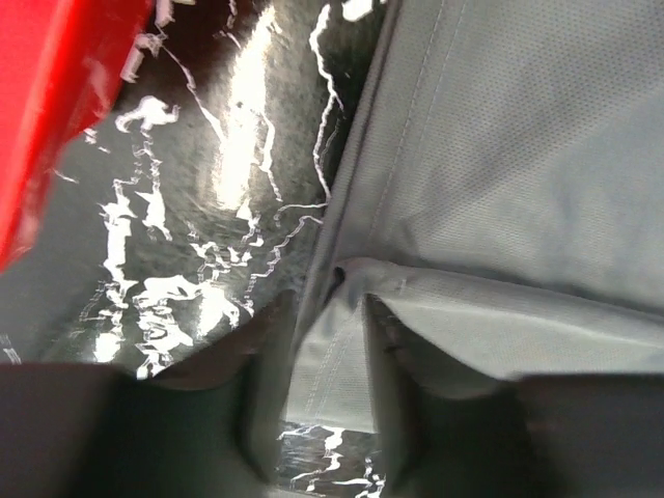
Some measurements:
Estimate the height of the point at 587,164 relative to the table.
Its height is 0.0 centimeters.

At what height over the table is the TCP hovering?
The drop is 2.6 centimeters.

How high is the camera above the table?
The camera is at 14.1 centimeters.

